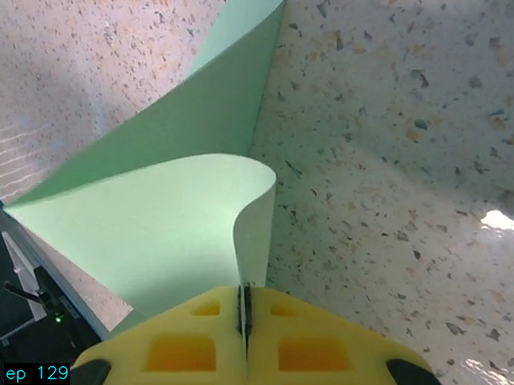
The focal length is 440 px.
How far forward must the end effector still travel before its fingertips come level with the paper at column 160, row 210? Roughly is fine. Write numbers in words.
Two centimetres
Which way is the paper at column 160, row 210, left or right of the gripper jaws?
Left
